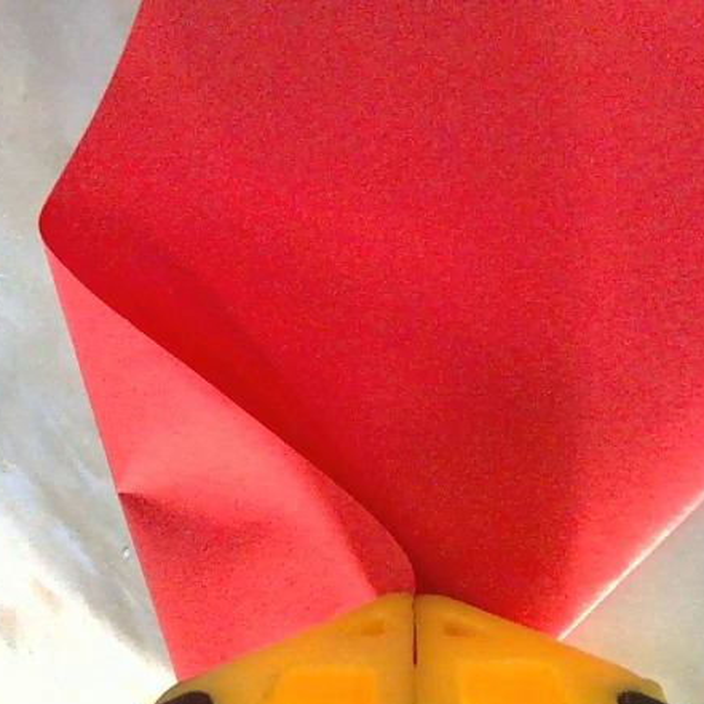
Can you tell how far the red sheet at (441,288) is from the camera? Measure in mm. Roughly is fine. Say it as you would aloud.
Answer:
Seventy-eight millimetres.
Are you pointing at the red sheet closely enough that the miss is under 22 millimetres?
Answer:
No.
